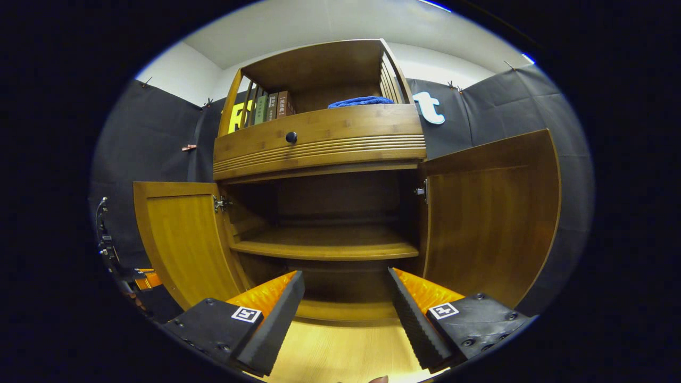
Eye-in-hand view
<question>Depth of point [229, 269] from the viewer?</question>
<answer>376 millimetres</answer>
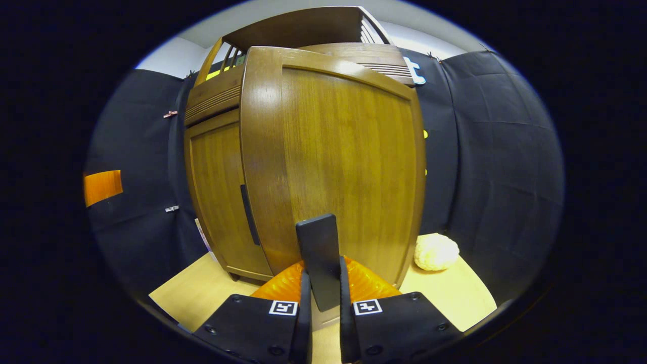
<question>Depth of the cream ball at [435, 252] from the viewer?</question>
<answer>388 millimetres</answer>
